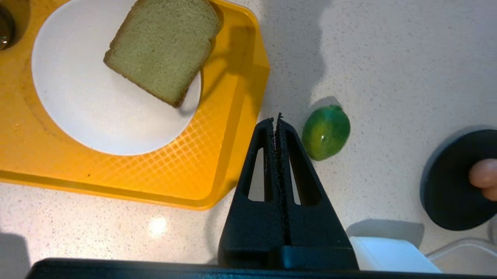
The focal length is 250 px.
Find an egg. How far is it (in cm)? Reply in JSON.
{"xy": [483, 179], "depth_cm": 41.9}
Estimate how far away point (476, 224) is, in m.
0.488
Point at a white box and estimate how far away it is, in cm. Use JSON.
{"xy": [388, 254], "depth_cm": 39.6}
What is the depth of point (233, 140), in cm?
35.5
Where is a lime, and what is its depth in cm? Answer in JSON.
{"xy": [325, 132], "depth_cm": 33.8}
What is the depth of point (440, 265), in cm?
50.1
